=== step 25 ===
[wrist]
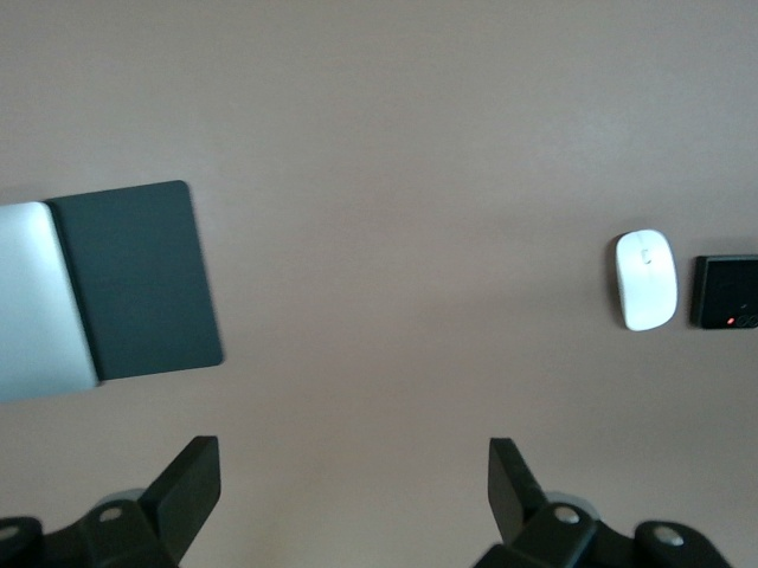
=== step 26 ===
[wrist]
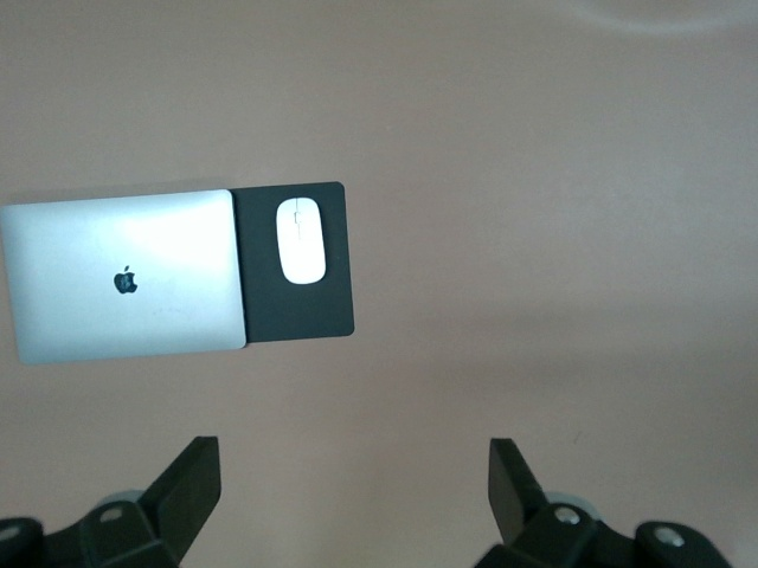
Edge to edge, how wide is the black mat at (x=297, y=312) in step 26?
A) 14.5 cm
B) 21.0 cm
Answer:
A)
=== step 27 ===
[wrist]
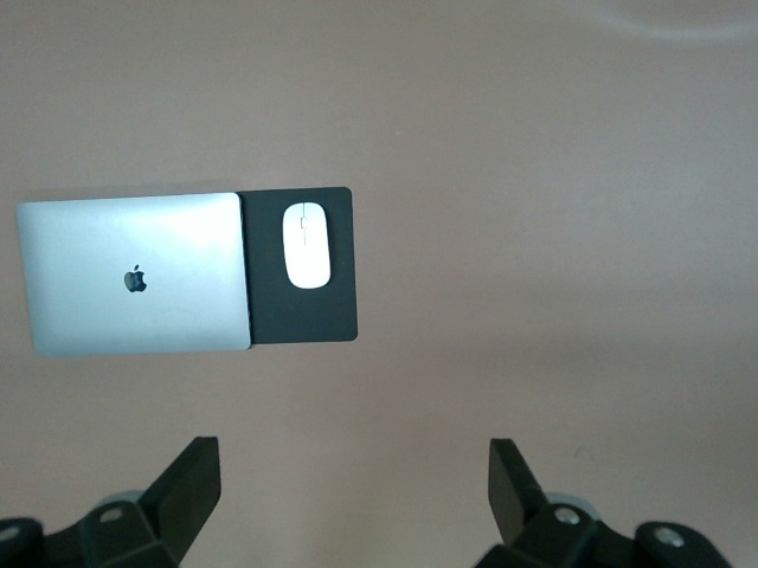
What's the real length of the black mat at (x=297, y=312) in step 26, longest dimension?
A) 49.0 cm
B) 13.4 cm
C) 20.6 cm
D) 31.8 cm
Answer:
C)
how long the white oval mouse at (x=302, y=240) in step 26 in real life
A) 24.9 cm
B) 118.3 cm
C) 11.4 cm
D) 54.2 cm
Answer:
C)
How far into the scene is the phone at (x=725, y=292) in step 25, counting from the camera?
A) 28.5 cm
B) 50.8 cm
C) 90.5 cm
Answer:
B)
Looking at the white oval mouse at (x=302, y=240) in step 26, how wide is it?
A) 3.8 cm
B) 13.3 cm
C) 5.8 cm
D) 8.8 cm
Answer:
C)
